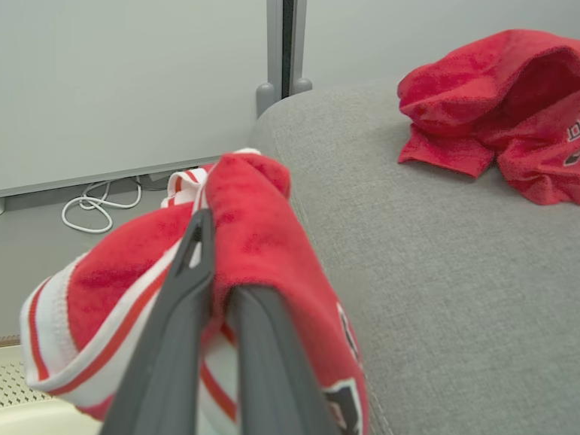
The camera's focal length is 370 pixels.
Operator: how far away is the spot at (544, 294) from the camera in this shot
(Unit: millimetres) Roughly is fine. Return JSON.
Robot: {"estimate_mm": 248}
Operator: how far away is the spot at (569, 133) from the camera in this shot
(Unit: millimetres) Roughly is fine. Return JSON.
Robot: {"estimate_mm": 281}
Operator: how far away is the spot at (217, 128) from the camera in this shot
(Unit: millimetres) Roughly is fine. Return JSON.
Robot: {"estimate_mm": 792}
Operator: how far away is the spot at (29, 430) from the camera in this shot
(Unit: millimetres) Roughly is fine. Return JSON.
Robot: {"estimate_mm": 459}
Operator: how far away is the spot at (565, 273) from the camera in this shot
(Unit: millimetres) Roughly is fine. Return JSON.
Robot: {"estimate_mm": 258}
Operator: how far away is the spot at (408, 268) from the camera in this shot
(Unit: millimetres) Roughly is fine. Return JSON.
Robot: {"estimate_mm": 269}
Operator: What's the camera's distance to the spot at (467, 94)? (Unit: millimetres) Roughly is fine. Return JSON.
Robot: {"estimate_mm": 291}
